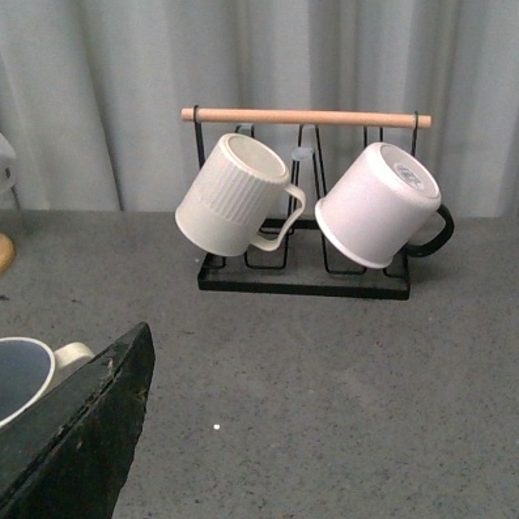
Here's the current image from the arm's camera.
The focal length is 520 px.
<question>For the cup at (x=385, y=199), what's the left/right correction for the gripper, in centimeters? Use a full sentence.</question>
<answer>The side-to-side move that centers the gripper on the cup at (x=385, y=199) is 5.2 centimeters to the right.</answer>
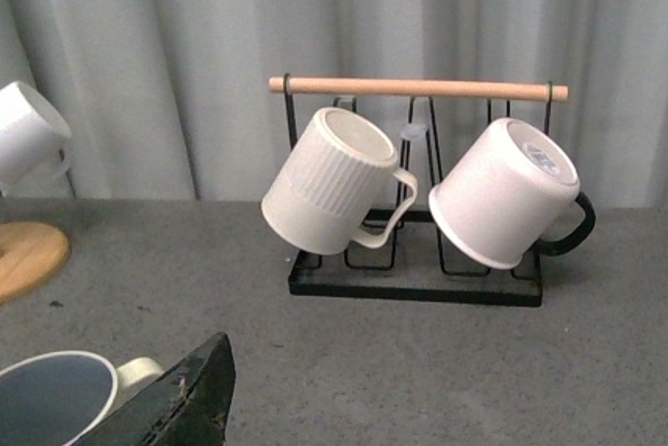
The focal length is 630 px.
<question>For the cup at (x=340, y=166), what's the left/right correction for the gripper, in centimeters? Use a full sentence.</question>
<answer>The side-to-side move that centers the gripper on the cup at (x=340, y=166) is 7.4 centimeters to the left.</answer>
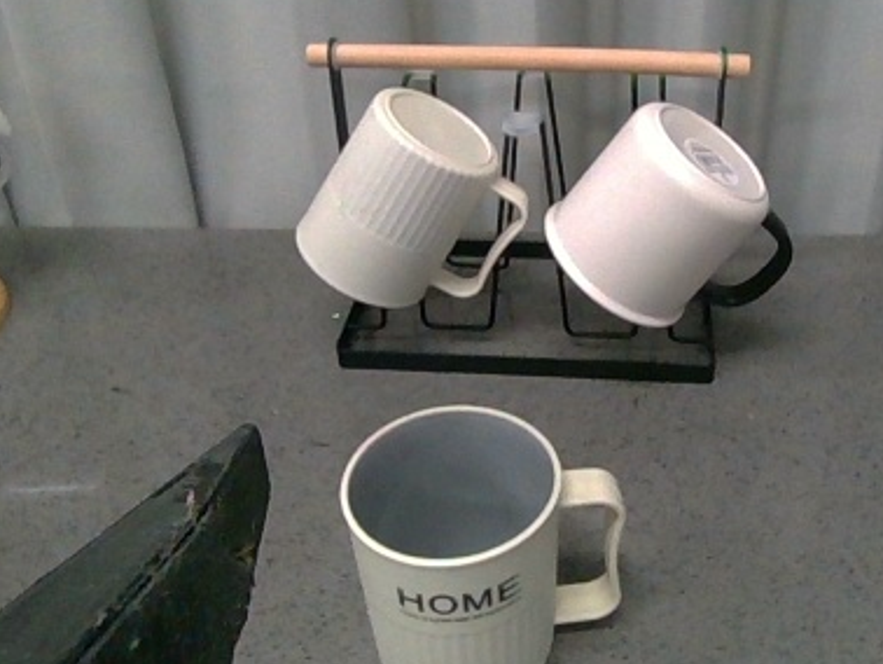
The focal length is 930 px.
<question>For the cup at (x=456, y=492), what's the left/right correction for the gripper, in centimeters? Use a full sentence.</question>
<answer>The side-to-side move that centers the gripper on the cup at (x=456, y=492) is 5.2 centimeters to the left.</answer>
